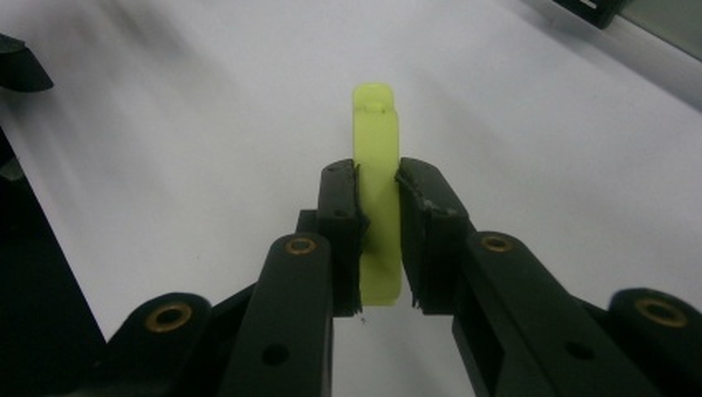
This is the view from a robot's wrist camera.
[request] Which object, the point at <331, 73> or the point at <456, 293>, has more distance to the camera?
[reply] Of the point at <331, 73> and the point at <456, 293>, the more remote from the camera is the point at <331, 73>.
[request] Judging from the image, how far is the yellow-green plastic clip at <376, 149> from the point at <456, 293> (millimetres)?
[reply] distance from the yellow-green plastic clip at <376, 149> to the point at <456, 293> is roughly 40 mm
[request] What's the as-the-crow-flies distance from the point at <643, 250> to the point at <331, 73> (millimetres)?
[reply] As the crow flies, the point at <643, 250> to the point at <331, 73> is 139 mm.
[request] Estimate, in the real 3D scene, the distance from the point at <55, 306> to the point at <55, 172>. In millimetres, please.
[reply] Between the point at <55, 306> and the point at <55, 172>, the distance is 80 mm.
